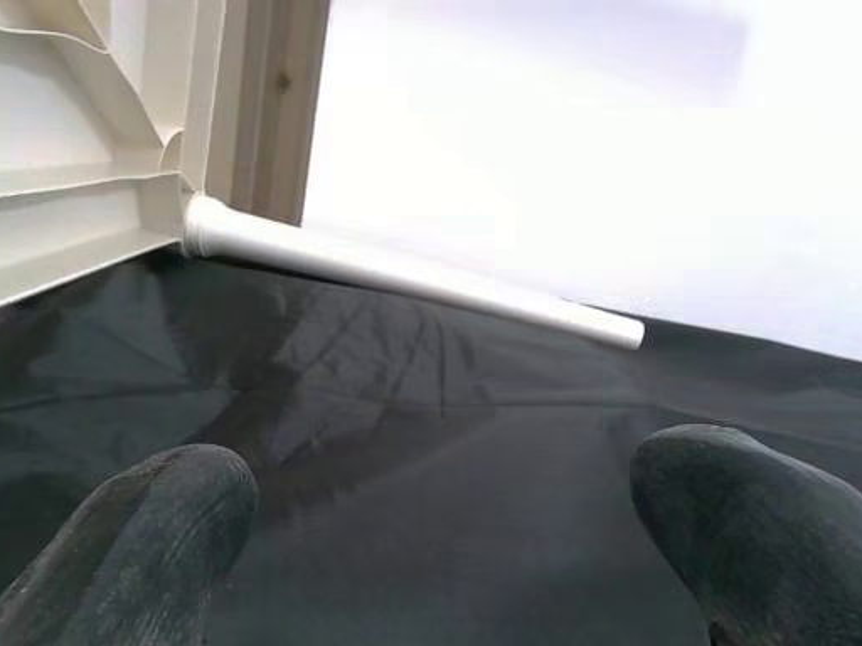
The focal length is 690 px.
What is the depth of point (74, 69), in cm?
34.4
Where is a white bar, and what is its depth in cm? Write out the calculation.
Location: (216, 231)
Endpoints: (186, 221), (631, 349)
Apparent span = √((631 − 186)² + (349 − 221)²) = 463 px
Actual span ≈ 34.8 cm
Distance from the camera = focal length × actual span ÷ apparent span = 690 × 34.8 ÷ 463 = 51.9 cm
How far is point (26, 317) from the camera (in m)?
0.336
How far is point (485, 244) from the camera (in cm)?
59.5
